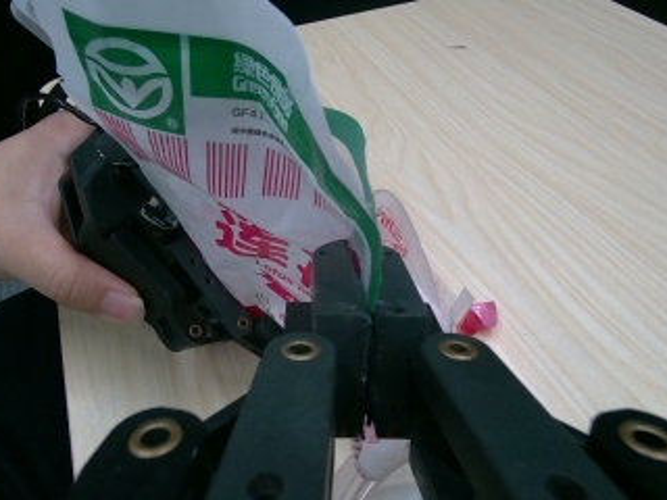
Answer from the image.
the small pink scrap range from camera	23.9 cm.
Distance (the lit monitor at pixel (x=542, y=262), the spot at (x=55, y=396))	Not in frame.
